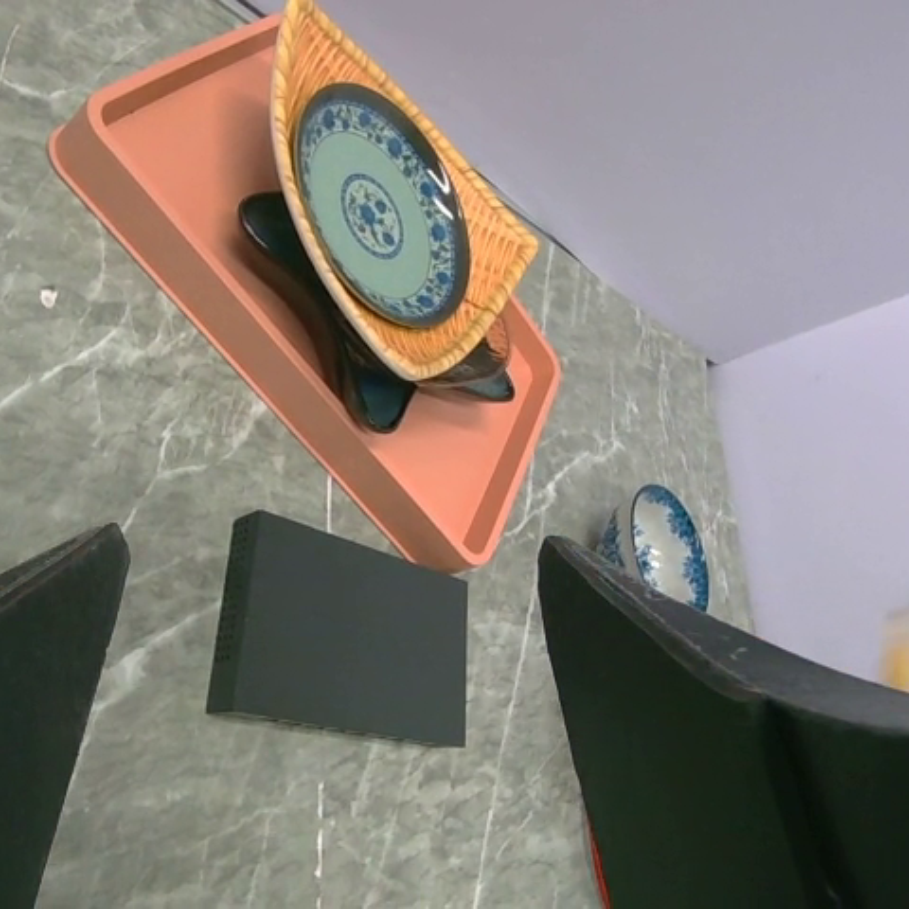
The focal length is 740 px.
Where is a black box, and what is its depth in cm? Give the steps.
Location: (341, 635)
Edges: (334, 728), (360, 546)
Size in pixels = sqrt((360 - 334)**2 + (728 - 546)**2) = 184 px
Real size ~ 9.7 cm
Depth = focal length * real size / size in pixels = 740 * 9.7 / 184 = 39.0 cm
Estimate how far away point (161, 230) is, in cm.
38.5
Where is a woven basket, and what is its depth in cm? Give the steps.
Location: (315, 55)
Edges: (273, 93), (486, 330)
Size in pixels = sqrt((486 - 273)**2 + (330 - 93)**2) = 319 px
Real size ~ 18.7 cm
Depth = focal length * real size / size in pixels = 740 * 18.7 / 319 = 43.4 cm
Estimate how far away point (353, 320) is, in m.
0.360
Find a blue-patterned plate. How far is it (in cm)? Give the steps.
Location: (374, 184)
Edges: (324, 90), (440, 322)
Size in pixels = sqrt((440 - 324)**2 + (322 - 90)**2) = 259 px
Real size ~ 15.0 cm
Depth = focal length * real size / size in pixels = 740 * 15.0 / 259 = 42.9 cm
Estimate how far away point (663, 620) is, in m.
0.097
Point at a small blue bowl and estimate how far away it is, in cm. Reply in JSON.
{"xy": [652, 540], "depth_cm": 64.4}
